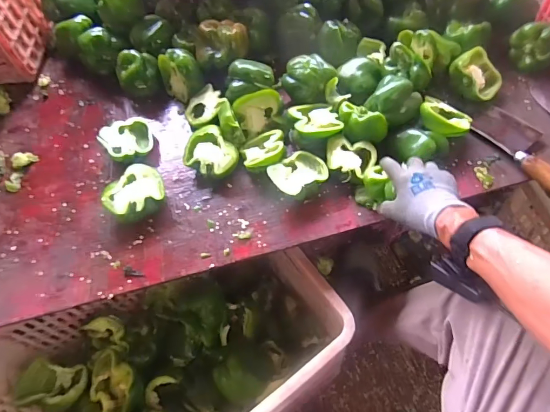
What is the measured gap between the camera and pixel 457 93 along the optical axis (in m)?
0.73

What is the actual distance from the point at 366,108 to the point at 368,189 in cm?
15.1

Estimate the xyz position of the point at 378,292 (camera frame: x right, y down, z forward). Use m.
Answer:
(0.228, 0.186, 0.880)

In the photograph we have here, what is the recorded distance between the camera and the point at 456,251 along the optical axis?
0.46m

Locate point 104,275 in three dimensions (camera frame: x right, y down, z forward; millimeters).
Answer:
(-240, 95, 596)

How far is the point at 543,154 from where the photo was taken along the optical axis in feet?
2.14

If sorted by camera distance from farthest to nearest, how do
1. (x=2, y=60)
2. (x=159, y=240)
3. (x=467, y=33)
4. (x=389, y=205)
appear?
(x=2, y=60) → (x=467, y=33) → (x=159, y=240) → (x=389, y=205)

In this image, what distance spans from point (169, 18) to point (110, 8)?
0.391 ft

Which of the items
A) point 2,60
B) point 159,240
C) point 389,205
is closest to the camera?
point 389,205

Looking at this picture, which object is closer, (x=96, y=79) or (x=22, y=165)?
(x=22, y=165)

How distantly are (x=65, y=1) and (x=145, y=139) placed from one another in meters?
0.45

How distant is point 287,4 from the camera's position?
0.79 metres

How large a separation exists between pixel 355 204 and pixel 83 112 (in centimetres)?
56.8

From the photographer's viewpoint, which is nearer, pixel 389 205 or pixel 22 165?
pixel 389 205

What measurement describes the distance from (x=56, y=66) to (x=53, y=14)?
11.9 centimetres

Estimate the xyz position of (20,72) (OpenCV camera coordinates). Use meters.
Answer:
(-0.516, -0.274, 0.829)

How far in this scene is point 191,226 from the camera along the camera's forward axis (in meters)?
0.63

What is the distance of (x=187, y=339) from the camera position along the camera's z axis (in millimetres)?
753

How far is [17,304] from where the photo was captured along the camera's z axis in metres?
0.58

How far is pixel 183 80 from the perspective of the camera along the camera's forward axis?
746mm

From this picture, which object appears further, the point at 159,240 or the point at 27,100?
the point at 27,100

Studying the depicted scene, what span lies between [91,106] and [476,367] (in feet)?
2.59

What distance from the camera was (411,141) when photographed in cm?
63.7
